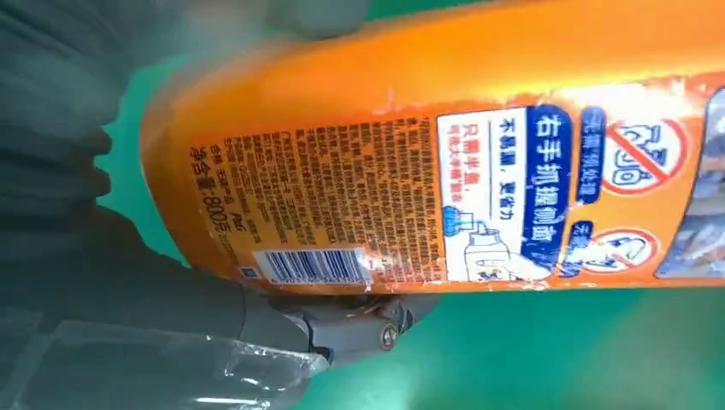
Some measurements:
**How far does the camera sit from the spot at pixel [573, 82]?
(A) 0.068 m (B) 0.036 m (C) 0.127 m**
(A) 0.068 m

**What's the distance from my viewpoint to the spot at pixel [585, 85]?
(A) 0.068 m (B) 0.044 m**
(A) 0.068 m

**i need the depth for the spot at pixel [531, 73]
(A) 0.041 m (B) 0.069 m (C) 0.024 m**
(B) 0.069 m

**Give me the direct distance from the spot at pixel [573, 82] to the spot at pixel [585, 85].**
0.002 m.

